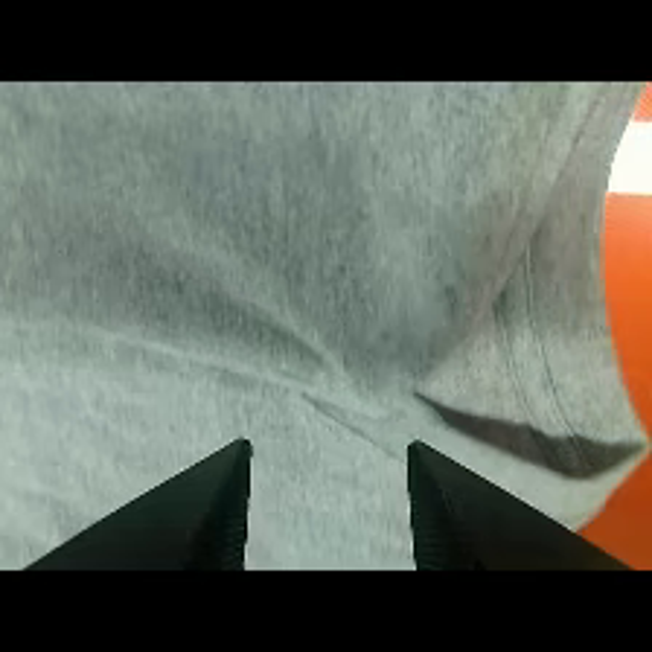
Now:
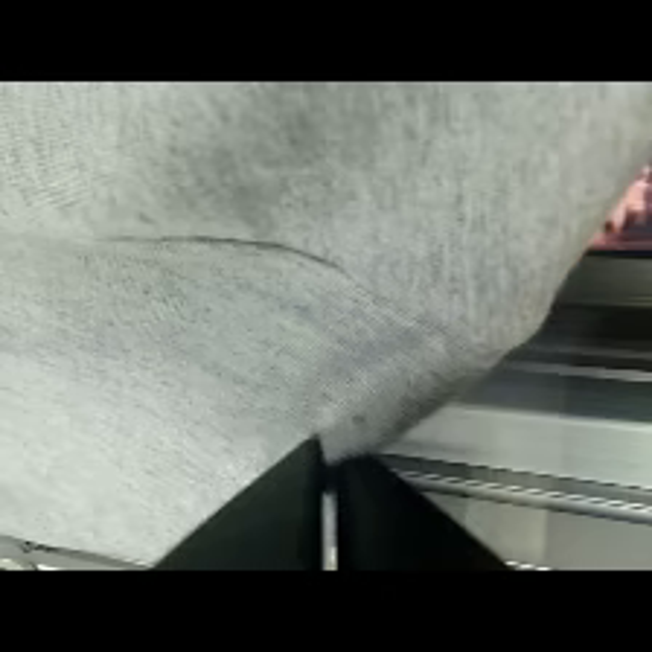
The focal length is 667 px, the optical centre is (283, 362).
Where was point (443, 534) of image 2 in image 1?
on the gripper
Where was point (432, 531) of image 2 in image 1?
on the gripper
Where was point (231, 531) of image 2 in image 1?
on the gripper
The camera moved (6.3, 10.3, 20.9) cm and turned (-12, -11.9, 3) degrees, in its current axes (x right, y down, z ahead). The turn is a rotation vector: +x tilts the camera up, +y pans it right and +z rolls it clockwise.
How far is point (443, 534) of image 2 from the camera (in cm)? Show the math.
Match in image 1: it moves with the camera, so can't triangulate
Estimated depth ≈ 11.3 cm
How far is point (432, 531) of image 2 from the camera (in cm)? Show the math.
Match in image 1: it moves with the camera, so can't triangulate
Estimated depth ≈ 11.4 cm
